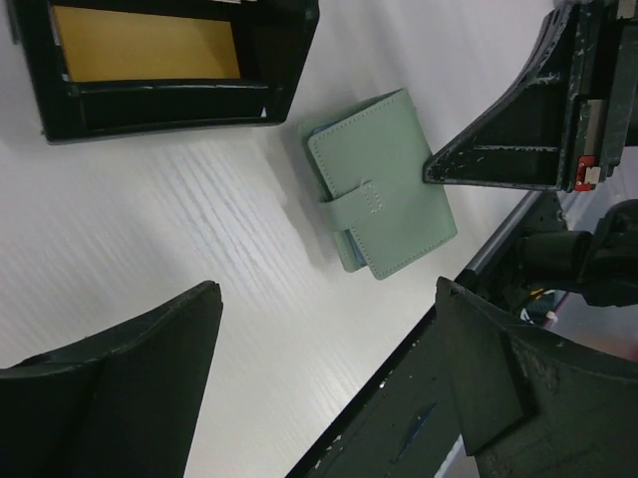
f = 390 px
(1) Length of the card holder at [366, 148]?
A. 5.5 cm B. 3.9 cm C. 11.0 cm D. 7.8 cm
Solution: C.
(2) Looking at the picture, what's the actual width of the card holder at [366, 148]?
A. 3.3 cm B. 7.0 cm
Solution: B.
